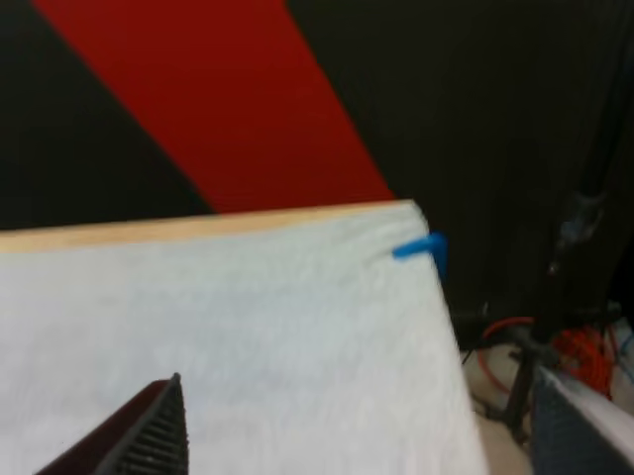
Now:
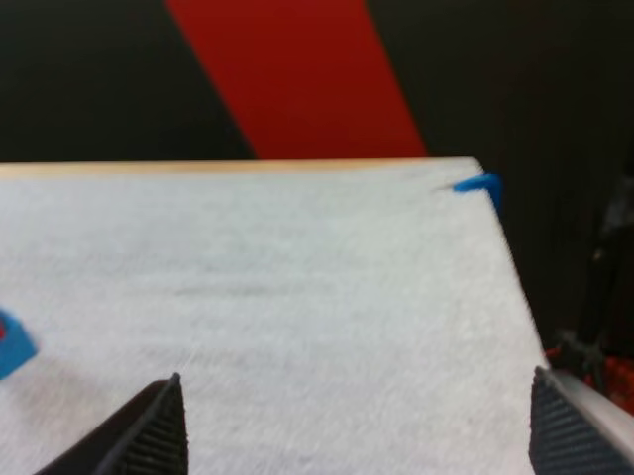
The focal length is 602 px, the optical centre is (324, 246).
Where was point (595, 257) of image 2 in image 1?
[550, 270]
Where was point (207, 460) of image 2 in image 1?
out of view
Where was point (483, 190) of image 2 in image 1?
[427, 254]
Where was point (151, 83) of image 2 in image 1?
[41, 98]
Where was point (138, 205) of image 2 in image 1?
[28, 305]
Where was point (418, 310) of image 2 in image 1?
[358, 459]
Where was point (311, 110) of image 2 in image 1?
[235, 115]
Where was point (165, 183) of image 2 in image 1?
[61, 266]
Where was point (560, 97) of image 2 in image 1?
[512, 87]
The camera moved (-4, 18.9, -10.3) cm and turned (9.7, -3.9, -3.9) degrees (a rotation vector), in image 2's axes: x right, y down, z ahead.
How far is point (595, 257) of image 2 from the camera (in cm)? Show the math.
In image 1: (550, 270)
Lens distortion: small
Without the rotation = (550, 270) rotated by (-9.7, 3.9, 3.9) degrees = (598, 394)
Disparity in y = 394 − 257 = 137 px
Pixels from centre = 394 − 246 = 148 px
Depth = (focal length × move down − pixels from centre × move ahead) ÷ disparity = (602 × 18.9 − 148 × (-10.3)) ÷ 137 = (11377.8 − (-1524.4)) ÷ 137 = 12902.2 ÷ 137 = 94.2 cm
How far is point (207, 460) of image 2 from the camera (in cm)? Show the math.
In image 1: out of view, so can't triangulate
Depth by eye ≈ 42.3 cm
